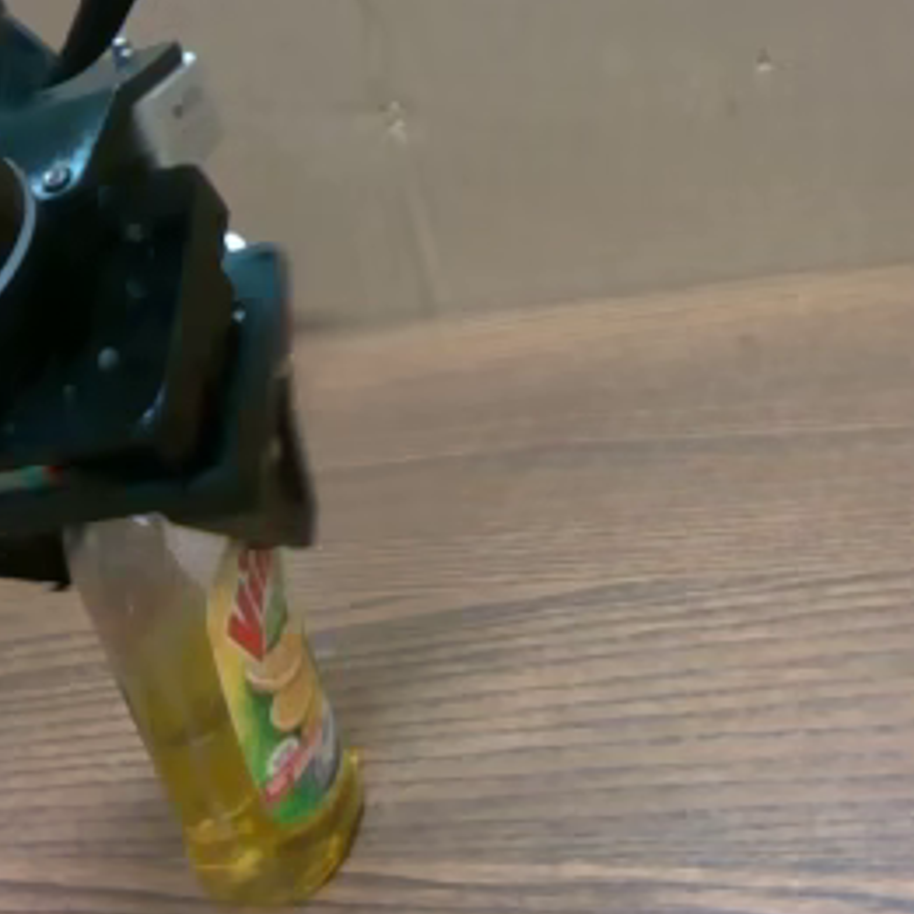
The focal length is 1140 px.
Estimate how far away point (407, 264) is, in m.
0.647
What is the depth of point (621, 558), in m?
0.421
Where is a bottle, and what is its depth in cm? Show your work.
Location: (201, 632)
Opposite edges: (141, 735), (312, 662)
Apparent size = sqrt((312 - 141)^2 + (735 - 662)^2) = 186 px
True size ≈ 4.7 cm
Depth = focal length * true size / apparent size = 1140 * 4.7 / 186 = 28.8 cm
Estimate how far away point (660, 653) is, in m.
0.370
